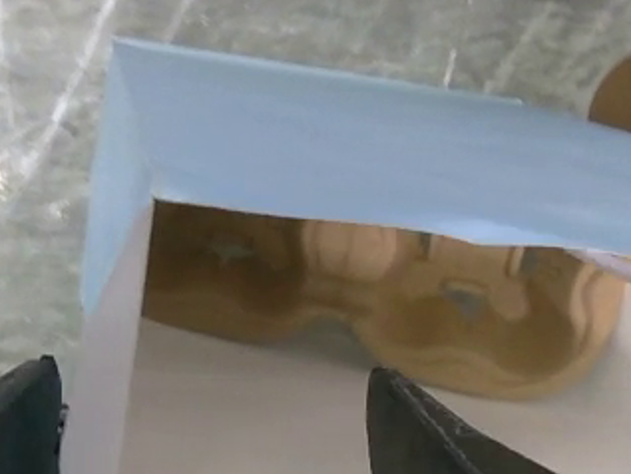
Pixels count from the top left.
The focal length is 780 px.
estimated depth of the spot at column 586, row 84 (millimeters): 425
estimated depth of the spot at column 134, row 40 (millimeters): 357
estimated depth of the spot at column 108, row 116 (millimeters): 337
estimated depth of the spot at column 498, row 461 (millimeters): 97
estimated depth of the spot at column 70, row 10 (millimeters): 346
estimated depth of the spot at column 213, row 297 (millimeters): 322
